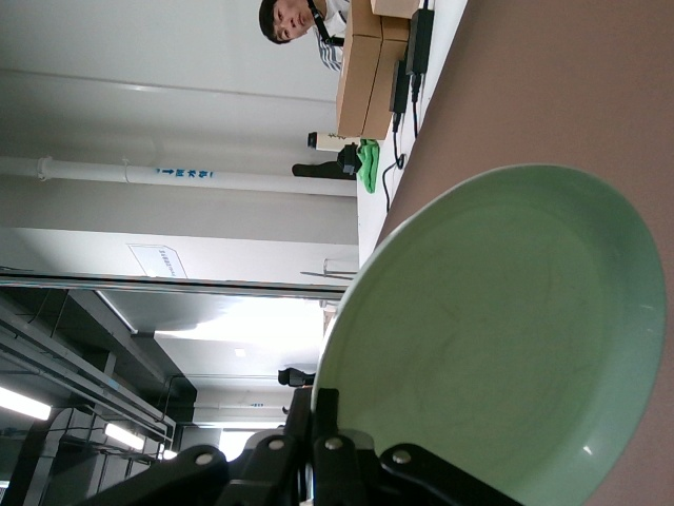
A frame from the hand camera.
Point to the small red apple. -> I don't see the small red apple anywhere in the frame.
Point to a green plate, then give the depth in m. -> column 507, row 338, 0.19 m
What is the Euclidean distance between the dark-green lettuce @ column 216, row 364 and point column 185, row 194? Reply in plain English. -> I don't see the dark-green lettuce anywhere in the frame.
